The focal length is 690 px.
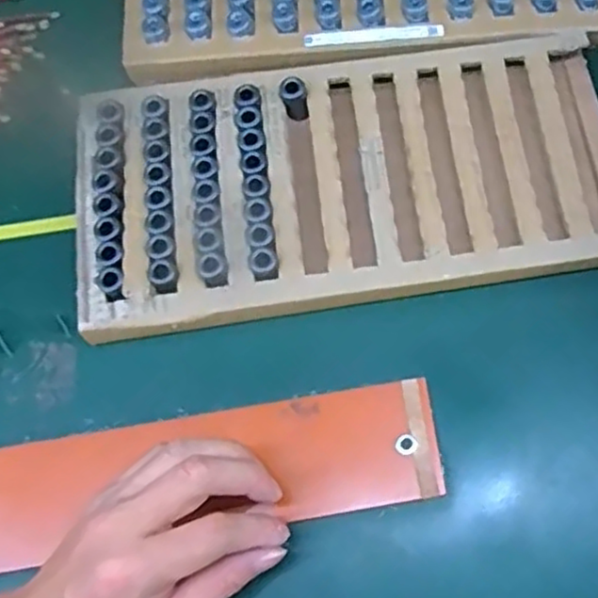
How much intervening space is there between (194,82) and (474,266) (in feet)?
0.776

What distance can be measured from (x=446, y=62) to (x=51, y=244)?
301 millimetres

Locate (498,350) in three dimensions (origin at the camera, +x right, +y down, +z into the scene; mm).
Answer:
(131, 33, 434)

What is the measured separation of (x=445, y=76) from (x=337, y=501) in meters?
0.298

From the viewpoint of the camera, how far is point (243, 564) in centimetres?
37.1

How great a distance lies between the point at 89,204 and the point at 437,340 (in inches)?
9.55

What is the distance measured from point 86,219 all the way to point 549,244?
0.981ft

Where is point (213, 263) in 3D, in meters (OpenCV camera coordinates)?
(-0.050, -0.022, 0.443)

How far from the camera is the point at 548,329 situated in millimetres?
431

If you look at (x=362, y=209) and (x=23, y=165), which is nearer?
(x=362, y=209)

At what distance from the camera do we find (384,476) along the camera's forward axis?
40.6 cm

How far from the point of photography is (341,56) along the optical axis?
49.6 cm

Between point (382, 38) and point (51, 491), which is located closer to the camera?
point (51, 491)

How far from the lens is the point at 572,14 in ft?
1.574

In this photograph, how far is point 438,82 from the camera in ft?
1.582

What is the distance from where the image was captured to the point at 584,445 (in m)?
0.413

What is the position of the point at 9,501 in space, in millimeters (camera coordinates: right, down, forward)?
(-167, 120, 440)

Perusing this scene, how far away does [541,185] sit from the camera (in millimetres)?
443

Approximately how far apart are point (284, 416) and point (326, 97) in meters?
0.224

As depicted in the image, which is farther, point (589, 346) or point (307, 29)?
point (307, 29)

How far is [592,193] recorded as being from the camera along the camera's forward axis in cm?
43.7
